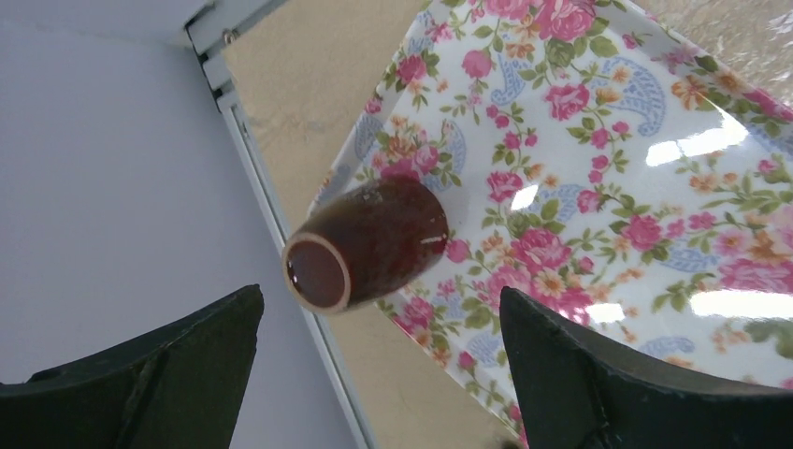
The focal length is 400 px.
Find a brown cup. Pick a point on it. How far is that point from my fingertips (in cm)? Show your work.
Where the fingertips would meet: at (381, 294), depth ≈ 14.8 cm
Brown cup: at (367, 243), depth ≈ 19.0 cm
Ahead = object depth − fingertip depth = 19.0 − 14.8 = 4.2 cm
Right of the fingertips ≈ -0.8 cm
Down from the fingertips ≈ -1.7 cm
Total distance = √(ahead² + right² + down²) = √(4.2² + (-0.8)² + (-1.7)²) = 4.6 cm
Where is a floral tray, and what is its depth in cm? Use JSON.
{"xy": [598, 152], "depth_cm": 19.8}
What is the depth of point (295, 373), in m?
0.35
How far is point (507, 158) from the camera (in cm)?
21.9
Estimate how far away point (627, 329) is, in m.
0.22
